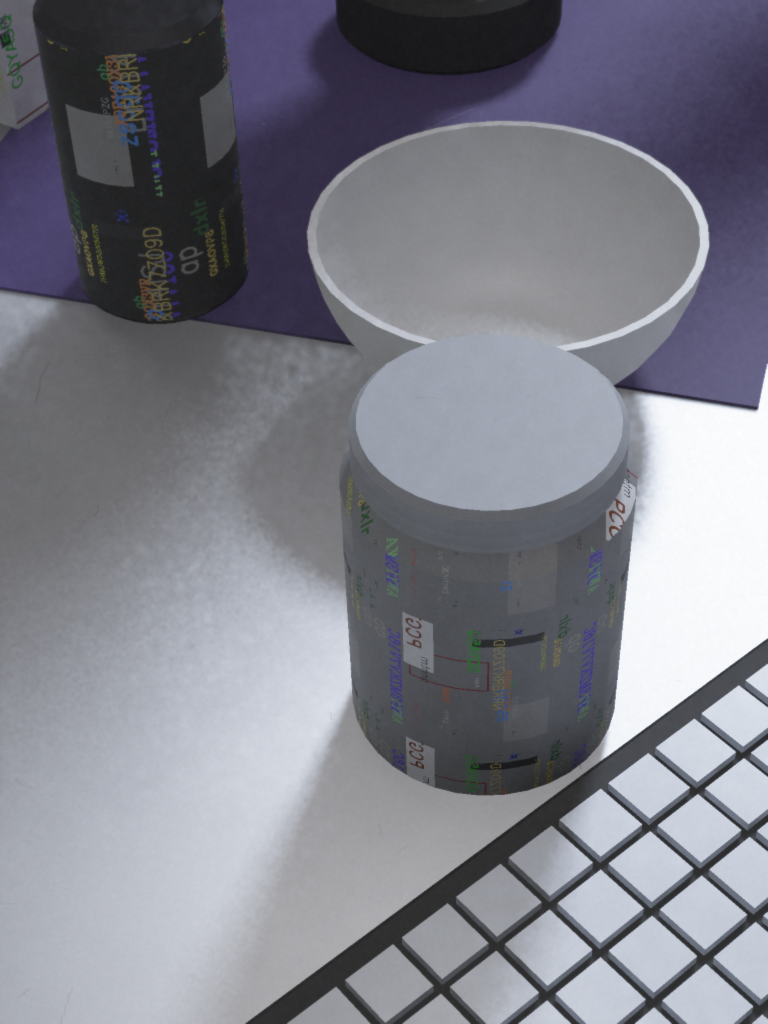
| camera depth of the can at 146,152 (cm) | 61.6 |
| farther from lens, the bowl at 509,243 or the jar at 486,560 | bowl |
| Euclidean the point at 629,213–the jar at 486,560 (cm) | 25.5 |
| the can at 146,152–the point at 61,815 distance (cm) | 23.8 |
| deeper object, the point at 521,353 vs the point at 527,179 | point at 527,179 |
